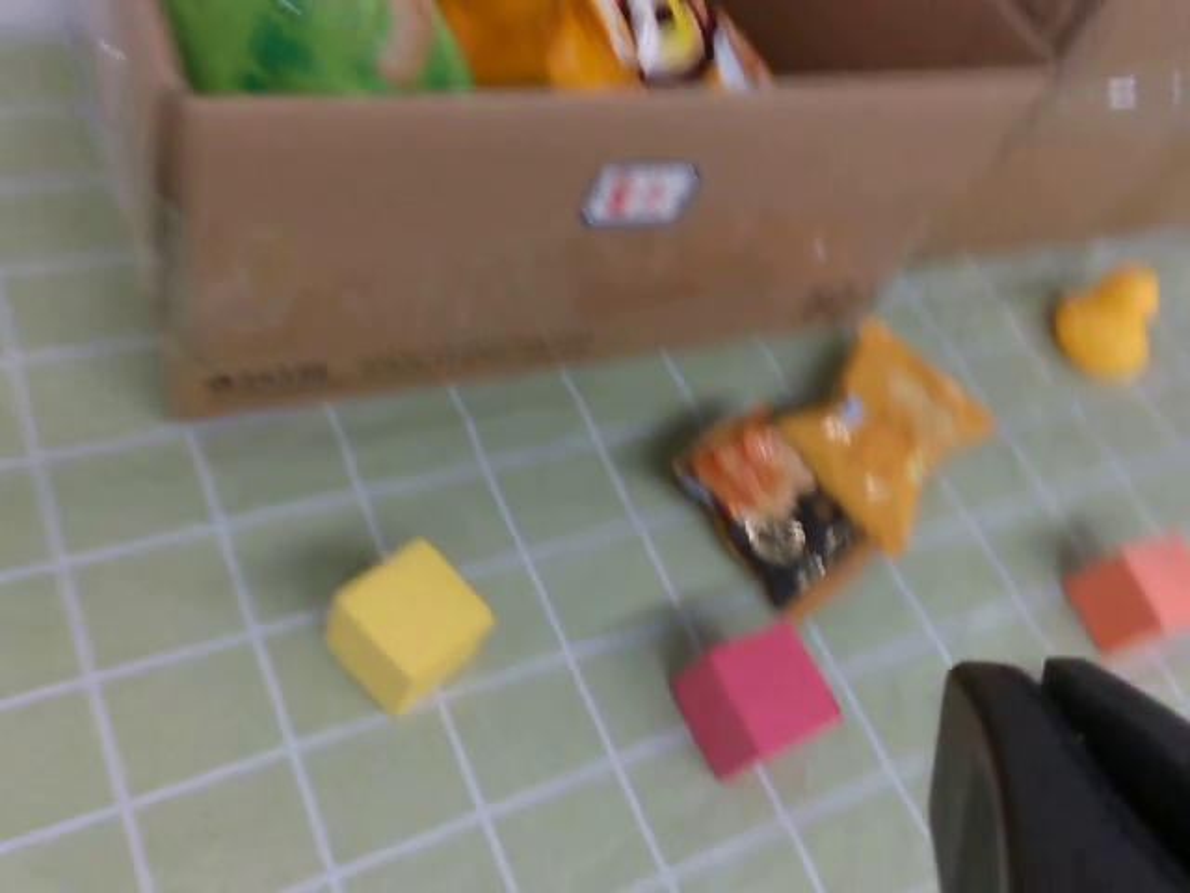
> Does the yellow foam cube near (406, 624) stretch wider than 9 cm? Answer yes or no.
No.
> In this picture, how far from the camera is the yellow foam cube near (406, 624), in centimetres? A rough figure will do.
About 35 cm.
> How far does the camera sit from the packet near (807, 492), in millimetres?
About 449 mm.
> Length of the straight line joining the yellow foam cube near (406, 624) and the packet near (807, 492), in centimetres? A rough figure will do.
About 18 cm.
